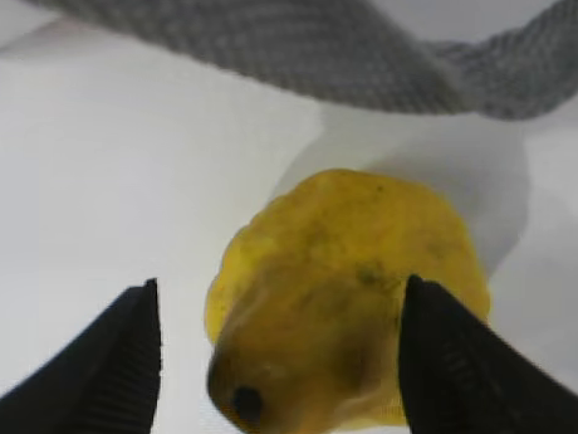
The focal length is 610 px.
Operator: Can you see whether the surface at (156, 171) or the surface at (116, 430) is farther from the camera? Tell me briefly.
Robot: My answer is the surface at (156, 171).
Operator: Can you see whether the surface at (259, 255) or the surface at (196, 281) is farther from the camera? Tell me briefly.
Robot: My answer is the surface at (196, 281).
Operator: Estimate depth: the surface at (515, 233). Tell me briefly.
Robot: Approximately 19.2 centimeters.
Operator: Where along the depth axis is the surface at (87, 196), counting from the camera? Tell me briefly.
Robot: 20.3 centimeters from the camera.
Operator: What's the distance to the surface at (238, 180) from the camera position? Tell me briefly.
Robot: I'd estimate 19.7 centimeters.
